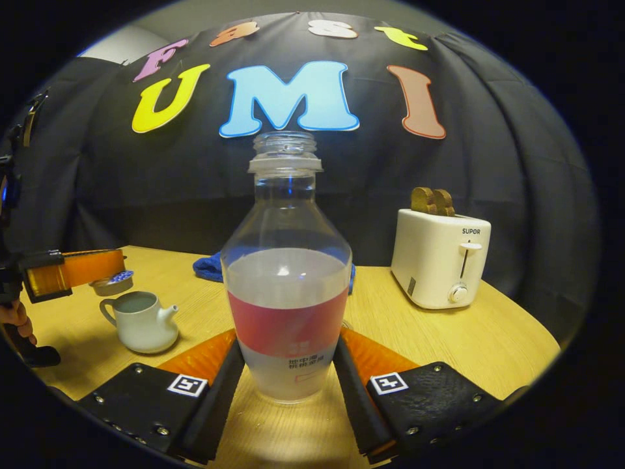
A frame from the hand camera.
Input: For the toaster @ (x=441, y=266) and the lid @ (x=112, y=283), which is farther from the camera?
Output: toaster
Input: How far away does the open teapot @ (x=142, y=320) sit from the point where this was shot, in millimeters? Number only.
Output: 131
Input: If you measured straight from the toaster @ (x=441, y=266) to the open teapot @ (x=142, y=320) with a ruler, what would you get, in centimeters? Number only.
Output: 36.5
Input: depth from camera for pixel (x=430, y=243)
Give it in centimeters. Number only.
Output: 25.9
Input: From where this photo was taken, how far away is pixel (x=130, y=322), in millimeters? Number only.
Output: 123
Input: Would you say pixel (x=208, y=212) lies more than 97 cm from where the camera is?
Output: no
